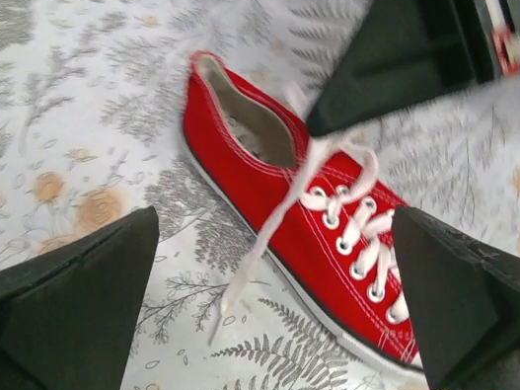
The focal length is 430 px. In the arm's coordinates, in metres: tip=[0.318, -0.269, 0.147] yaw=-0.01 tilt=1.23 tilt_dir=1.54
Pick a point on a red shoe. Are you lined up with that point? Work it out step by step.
Red shoe: at (316, 205)
Spot straight below the gripper: (260, 265)
Offset right in the image ≈ 0.028 m
Offset up in the image ≈ 0.025 m
Image right, in the arm's axes = (cos(yaw), sin(yaw)) = (cos(-0.01), sin(-0.01)) = (1.000, -0.010)
Image up, in the arm's axes = (-sin(yaw), cos(yaw)) = (0.010, 1.000)
Move = offset right × image right + offset up × image up = 0.028 × (1.000, -0.010) + 0.025 × (0.010, 1.000) = (0.028, 0.025) m
Target = tip + move = (0.318, -0.269) + (0.028, 0.025) = (0.346, -0.244) m
Length of the move = √(0.028² + 0.025²) = 0.038 m
Lined up (within 0.02 m)? 0.038 ≥ 0.02, so no
